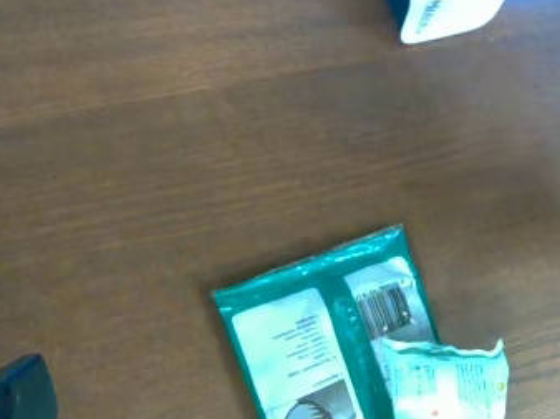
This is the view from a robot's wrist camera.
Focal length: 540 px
What's the camera depth reading for the barcode located at 381,303?
Answer: 36.7 centimetres
The gripper needs to line up with the barcode located at 381,303; what side-to-side move does that take?
Answer: right: 4.0 centimetres
